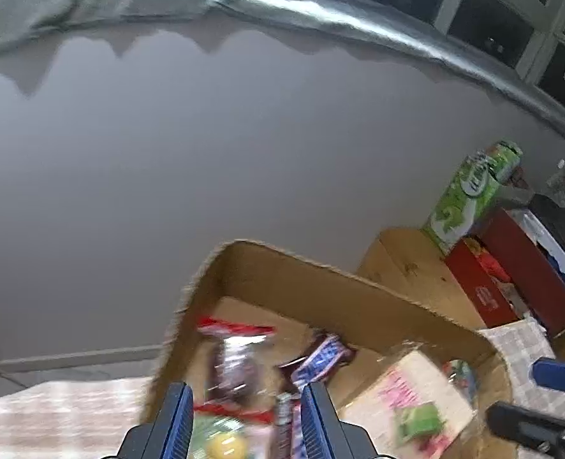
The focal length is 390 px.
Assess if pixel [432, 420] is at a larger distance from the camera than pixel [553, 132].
nope
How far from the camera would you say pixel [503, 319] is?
about 750 millimetres
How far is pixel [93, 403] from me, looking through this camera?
about 224 millimetres
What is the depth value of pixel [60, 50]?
about 415 millimetres
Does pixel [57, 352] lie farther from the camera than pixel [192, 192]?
yep
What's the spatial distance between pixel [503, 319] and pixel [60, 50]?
about 939 millimetres
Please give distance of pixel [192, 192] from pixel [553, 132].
about 983 millimetres
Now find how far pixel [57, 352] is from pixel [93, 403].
about 741 millimetres
